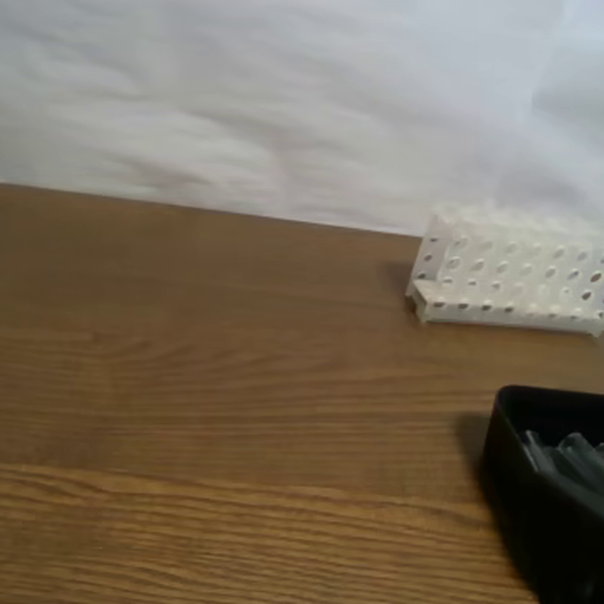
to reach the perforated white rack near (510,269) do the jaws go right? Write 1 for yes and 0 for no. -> 1
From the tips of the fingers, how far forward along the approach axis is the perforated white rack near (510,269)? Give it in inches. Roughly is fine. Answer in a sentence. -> Along the gripper's pointing direction, the perforated white rack near (510,269) lies ahead of the fingertips by 15 in.
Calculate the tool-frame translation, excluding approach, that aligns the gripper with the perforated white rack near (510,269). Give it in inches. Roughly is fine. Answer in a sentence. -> The alignment correction needed for the perforated white rack near (510,269) in the gripper's frame is 8 in right and 4 in down.
